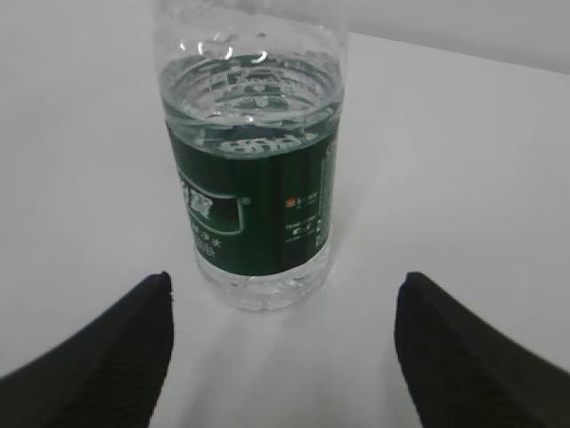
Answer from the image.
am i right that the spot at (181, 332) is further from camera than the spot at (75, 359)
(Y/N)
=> Y
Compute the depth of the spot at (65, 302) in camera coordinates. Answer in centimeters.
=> 18.5 centimetres
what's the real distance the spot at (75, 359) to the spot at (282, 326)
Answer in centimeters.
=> 10.8 centimetres
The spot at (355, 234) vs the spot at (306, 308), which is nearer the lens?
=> The spot at (306, 308)
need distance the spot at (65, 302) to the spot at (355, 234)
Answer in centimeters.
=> 13.3 centimetres
